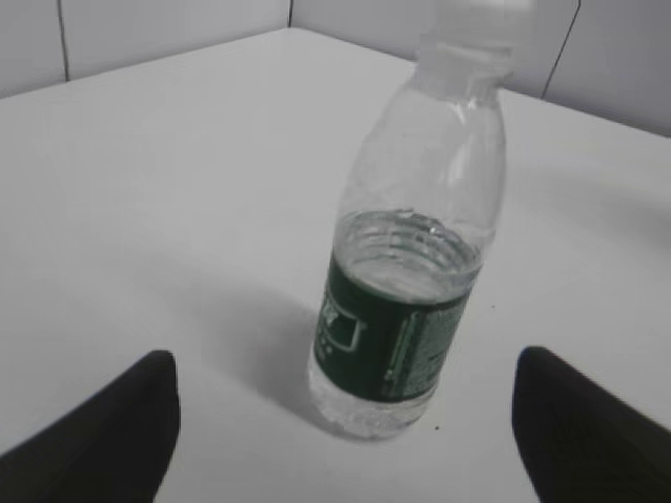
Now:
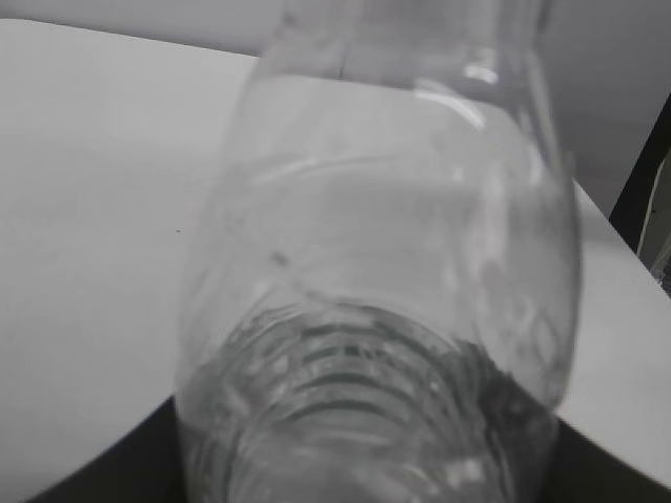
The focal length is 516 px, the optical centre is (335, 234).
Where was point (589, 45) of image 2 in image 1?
out of view
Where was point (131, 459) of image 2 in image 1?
on the gripper
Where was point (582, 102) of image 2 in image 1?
out of view
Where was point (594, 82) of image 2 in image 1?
out of view
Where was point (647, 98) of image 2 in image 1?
out of view
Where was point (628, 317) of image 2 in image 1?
out of view
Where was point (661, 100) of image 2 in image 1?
out of view
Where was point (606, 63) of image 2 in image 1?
out of view
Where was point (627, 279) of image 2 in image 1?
out of view
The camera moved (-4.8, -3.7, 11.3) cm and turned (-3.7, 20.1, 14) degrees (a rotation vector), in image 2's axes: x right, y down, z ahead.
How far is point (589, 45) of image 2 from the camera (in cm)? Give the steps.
Match in image 1: out of view, so can't triangulate
Estimated depth ≈ 56.5 cm
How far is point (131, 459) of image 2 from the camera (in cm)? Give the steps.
Match in image 1: it moves with the camera, so can't triangulate
Estimated depth ≈ 7.6 cm
